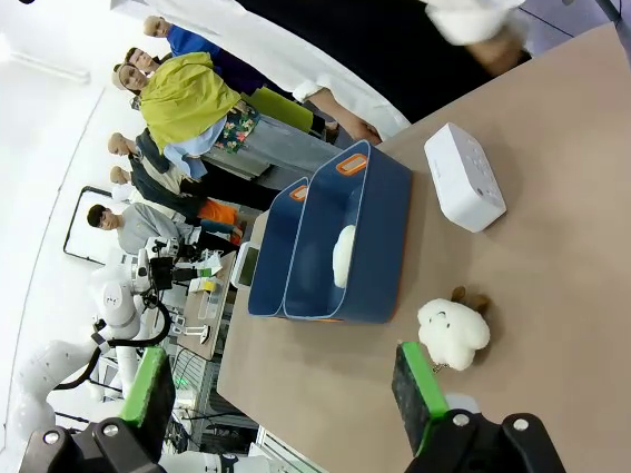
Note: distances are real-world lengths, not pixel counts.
Measure the straight-line distance from the point at (x=9, y=285) to the point at (x=106, y=109).
=> Estimated: 266.2cm.
Measure the straight-line distance from the point at (x=246, y=117) to the point at (x=423, y=228).
=> Estimated: 180.5cm.
Measure the straight-line distance from the point at (x=281, y=274) to the point at (x=534, y=163).
=> Estimated: 61.3cm.
Estimate the distance from the camera to the point at (x=423, y=228).
=> Approximately 57.9cm.
Which has the larger depth value, the point at (x=281, y=274) or the point at (x=106, y=109)?
=> Looks like the point at (x=106, y=109).
How far is the point at (x=246, y=117) from me, looking through this camera?
=> Close to 217.0cm.
